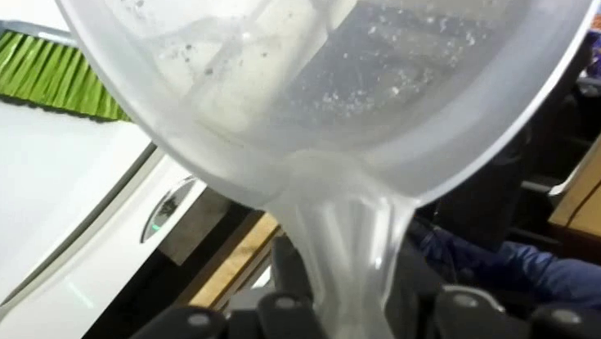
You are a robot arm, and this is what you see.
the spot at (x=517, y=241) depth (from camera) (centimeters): 190.9
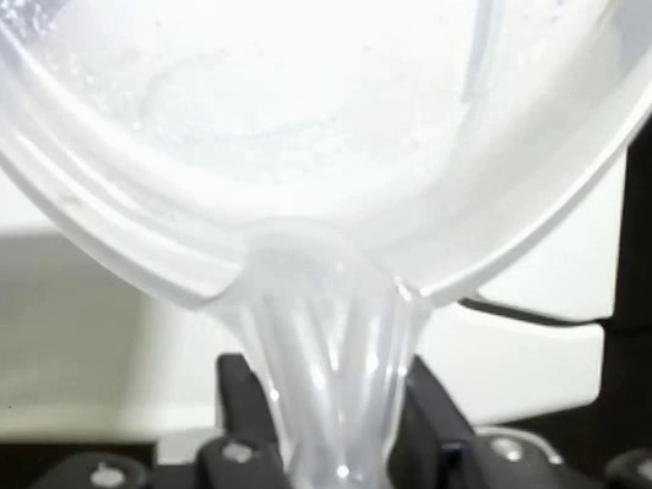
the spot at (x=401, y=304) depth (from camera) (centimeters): 16.6
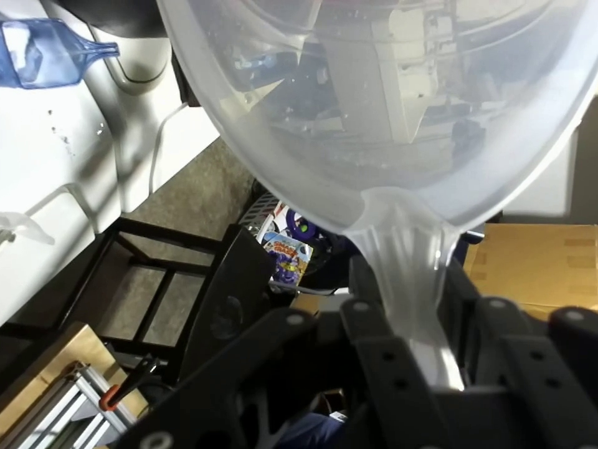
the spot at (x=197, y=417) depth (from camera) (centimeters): 8.7
